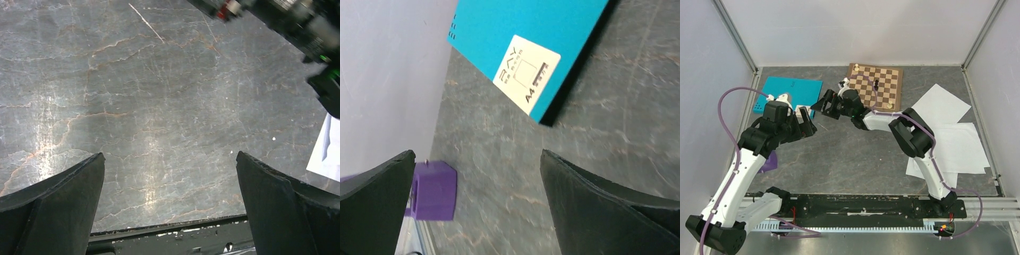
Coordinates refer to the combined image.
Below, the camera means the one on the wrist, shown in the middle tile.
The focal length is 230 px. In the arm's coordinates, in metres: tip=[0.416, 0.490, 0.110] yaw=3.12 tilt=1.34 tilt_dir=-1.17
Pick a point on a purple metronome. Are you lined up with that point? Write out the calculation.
Purple metronome: at (432, 192)
Where the gripper would land if lowered vertically: (570, 160)
Gap right in the picture ≈ -0.254 m
Gap up in the picture ≈ -0.038 m
Picture right, in the arm's axes = (cos(yaw), sin(yaw)) = (cos(3.12), sin(3.12)) = (-1.000, 0.022)
Picture up, in the arm's axes = (-sin(yaw), cos(yaw)) = (-0.022, -1.000)
Move = gap right · picture right + gap up · picture up = -0.254 · (-1.000, 0.022) + (-0.038) · (-0.022, -1.000) = (0.255, 0.032) m
Target = tip + move = (0.416, 0.490) + (0.255, 0.032) = (0.671, 0.522) m
Distance to move = √(0.255² + 0.032²) = 0.257 m
Lined up (within 0.02 m)? 0.257 ≥ 0.02, so no
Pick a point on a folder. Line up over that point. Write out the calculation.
Folder: at (504, 32)
Where the gripper would land if lowered vertically: (570, 160)
Gap right in the picture ≈ -0.059 m
Gap up in the picture ≈ 0.152 m
Picture right, in the arm's axes = (cos(yaw), sin(yaw)) = (cos(3.12), sin(3.12)) = (-1.000, 0.022)
Picture up, in the arm's axes = (-sin(yaw), cos(yaw)) = (-0.022, -1.000)
Move = gap right · picture right + gap up · picture up = -0.059 · (-1.000, 0.022) + 0.152 · (-0.022, -1.000) = (0.056, -0.153) m
Target = tip + move = (0.416, 0.490) + (0.056, -0.153) = (0.472, 0.337) m
Distance to move = √(0.056² + (-0.153)²) = 0.163 m
Lined up to begin with (within 0.02 m)? 0.163 ≥ 0.02, so no
